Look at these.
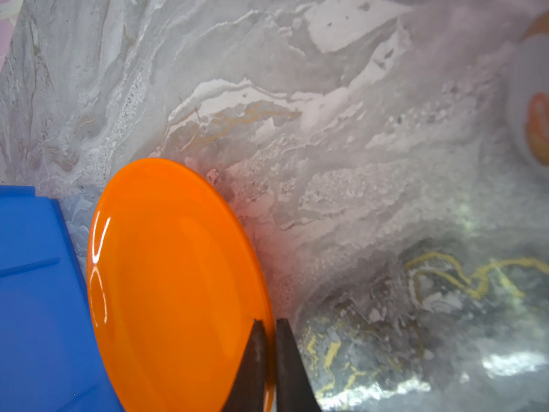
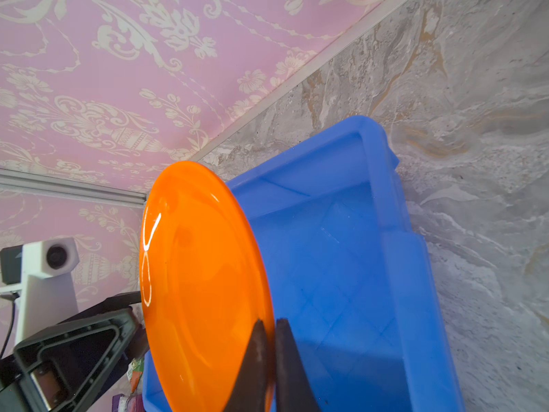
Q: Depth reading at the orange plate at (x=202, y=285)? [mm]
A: Roughly 136 mm.
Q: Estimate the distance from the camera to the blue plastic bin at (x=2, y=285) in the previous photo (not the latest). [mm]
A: The depth is 153 mm.
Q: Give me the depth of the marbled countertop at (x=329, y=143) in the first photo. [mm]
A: 97 mm from the camera.
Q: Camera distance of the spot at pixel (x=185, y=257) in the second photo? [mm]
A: 145 mm or so.
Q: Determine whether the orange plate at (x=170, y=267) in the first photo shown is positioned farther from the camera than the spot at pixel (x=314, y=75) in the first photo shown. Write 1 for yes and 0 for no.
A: 1
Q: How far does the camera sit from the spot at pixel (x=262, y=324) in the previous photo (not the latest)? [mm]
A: That's 89 mm.
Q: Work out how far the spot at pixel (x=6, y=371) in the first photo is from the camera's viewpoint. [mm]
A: Close to 138 mm.
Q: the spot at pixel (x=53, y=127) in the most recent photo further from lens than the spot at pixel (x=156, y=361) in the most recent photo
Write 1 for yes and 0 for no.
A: 1
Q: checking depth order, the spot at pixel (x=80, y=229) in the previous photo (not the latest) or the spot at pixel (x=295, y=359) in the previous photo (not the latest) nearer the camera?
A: Pretty sure it's the spot at pixel (x=295, y=359) in the previous photo (not the latest).
